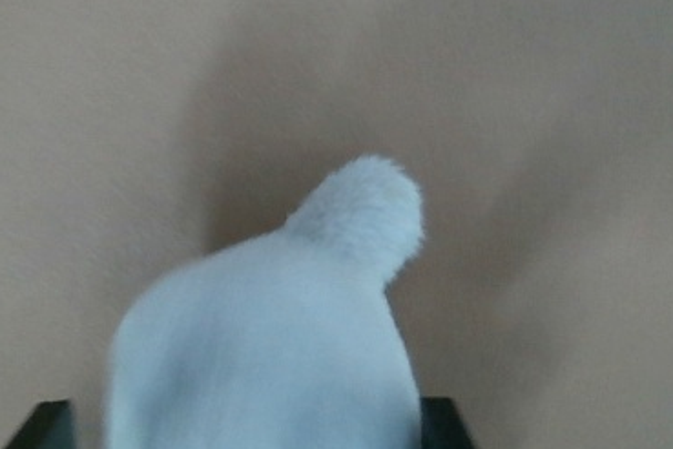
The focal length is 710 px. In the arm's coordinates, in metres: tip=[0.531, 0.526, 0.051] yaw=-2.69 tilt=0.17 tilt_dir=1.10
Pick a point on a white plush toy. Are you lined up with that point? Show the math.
White plush toy: at (272, 428)
Going straight down, the gripper lands at: (246, 420)
Offset right in the picture ~ 0.010 m
Offset up in the picture ~ 0.014 m
Picture right, in the arm's axes = (cos(yaw), sin(yaw)) = (cos(-2.69), sin(-2.69)) = (-0.900, -0.436)
Picture up, in the arm's axes = (-sin(yaw), cos(yaw)) = (0.436, -0.900)
Move = offset right * picture right + offset up * picture up = 0.010 * (-0.900, -0.436) + 0.014 * (0.436, -0.900) = (-0.003, -0.017) m
Goal = tip + move = (0.531, 0.526) + (-0.003, -0.017) = (0.528, 0.509) m
Distance to move = sqrt((-0.003)**2 + (-0.017)**2) = 0.017 m
Lined up (within 0.02 m)? 0.017 < 0.02, so yes
